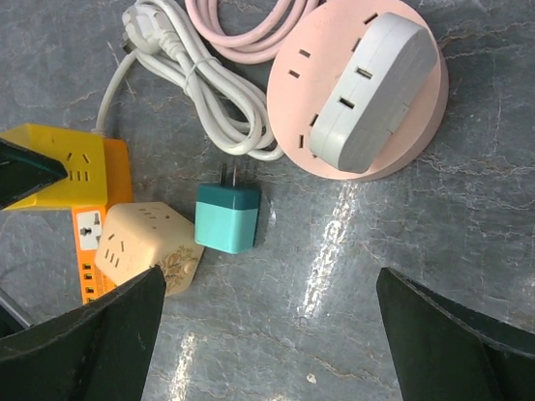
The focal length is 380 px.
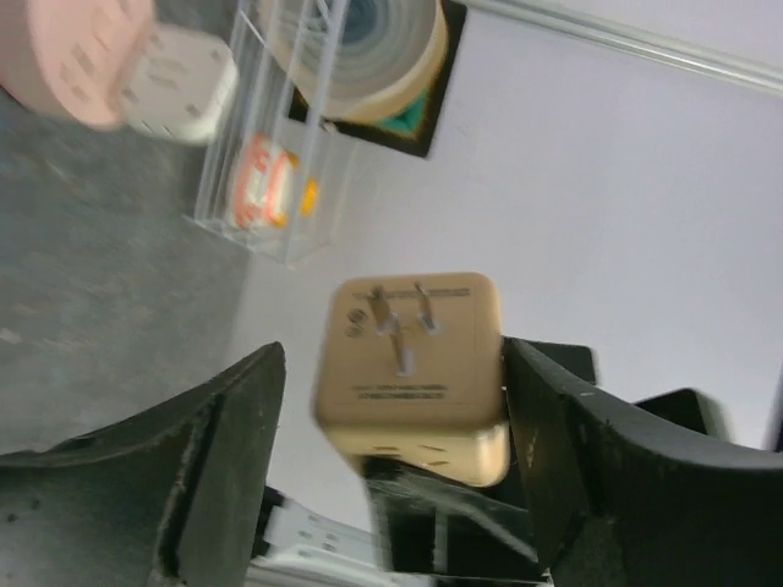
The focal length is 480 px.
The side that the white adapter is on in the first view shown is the right.
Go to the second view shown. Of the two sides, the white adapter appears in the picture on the left.
